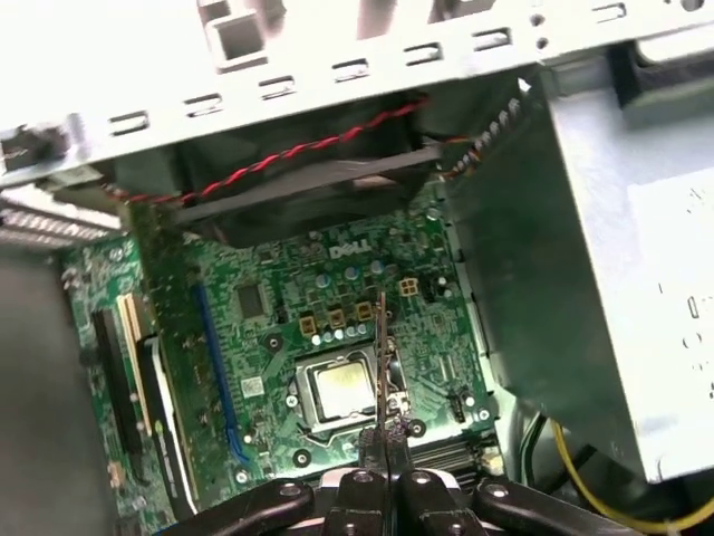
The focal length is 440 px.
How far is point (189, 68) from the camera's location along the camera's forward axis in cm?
30.1

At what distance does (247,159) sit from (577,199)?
0.357ft

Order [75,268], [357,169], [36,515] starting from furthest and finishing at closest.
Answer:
1. [75,268]
2. [36,515]
3. [357,169]

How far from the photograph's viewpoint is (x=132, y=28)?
301mm

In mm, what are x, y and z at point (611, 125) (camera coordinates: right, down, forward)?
(85, -49, 145)

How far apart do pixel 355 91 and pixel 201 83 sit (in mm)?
45

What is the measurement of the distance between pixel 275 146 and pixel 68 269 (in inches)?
8.41

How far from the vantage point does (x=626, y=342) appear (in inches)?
5.64

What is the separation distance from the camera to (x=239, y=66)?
25.8cm

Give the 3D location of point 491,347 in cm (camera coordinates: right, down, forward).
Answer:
(8.6, 4.7, 28.1)

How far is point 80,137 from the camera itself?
12.7 centimetres

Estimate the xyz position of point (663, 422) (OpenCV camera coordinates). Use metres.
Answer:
(0.100, 0.048, 0.143)

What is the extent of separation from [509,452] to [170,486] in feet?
0.679

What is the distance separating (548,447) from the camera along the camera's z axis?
29.3 centimetres

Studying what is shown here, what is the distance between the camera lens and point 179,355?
225 mm

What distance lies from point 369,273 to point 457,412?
10.5 cm

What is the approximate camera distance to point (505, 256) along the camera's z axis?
218 mm

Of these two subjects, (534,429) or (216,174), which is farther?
(534,429)

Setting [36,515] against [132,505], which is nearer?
[36,515]

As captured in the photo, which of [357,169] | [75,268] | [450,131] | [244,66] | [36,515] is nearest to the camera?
[357,169]

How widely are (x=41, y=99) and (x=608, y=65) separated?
338 mm

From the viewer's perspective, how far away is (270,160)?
135mm

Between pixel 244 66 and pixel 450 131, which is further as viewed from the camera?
pixel 244 66
